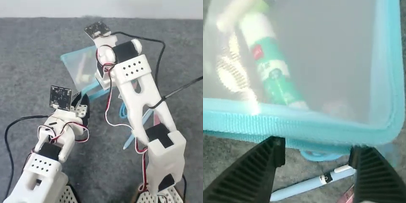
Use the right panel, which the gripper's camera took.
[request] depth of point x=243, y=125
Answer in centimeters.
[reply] About 12.3 centimeters.
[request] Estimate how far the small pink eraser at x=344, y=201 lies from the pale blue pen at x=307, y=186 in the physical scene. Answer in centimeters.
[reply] About 4.6 centimeters.
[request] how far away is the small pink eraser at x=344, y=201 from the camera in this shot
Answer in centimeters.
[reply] About 24.5 centimeters.
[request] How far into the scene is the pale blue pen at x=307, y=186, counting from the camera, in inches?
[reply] About 9.6 inches.
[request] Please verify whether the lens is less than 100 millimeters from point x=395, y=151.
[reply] No.
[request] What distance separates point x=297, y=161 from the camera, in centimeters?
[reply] About 24.6 centimeters.
